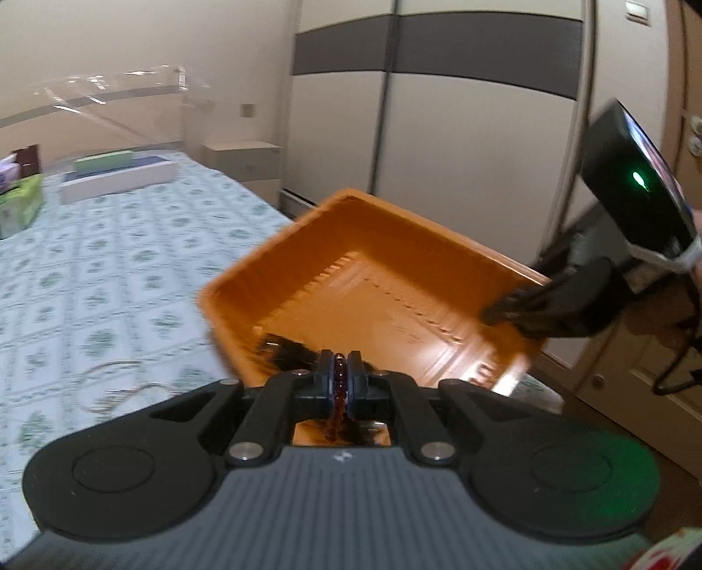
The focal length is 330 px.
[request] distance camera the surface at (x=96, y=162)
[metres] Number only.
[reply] 0.721
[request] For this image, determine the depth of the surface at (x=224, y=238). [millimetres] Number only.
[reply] 533
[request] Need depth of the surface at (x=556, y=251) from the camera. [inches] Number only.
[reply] 8.5
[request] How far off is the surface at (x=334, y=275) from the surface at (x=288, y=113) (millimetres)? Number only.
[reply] 1962
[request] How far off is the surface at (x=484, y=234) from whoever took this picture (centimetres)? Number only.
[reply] 114.4
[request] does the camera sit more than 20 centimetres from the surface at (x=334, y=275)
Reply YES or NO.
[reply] YES
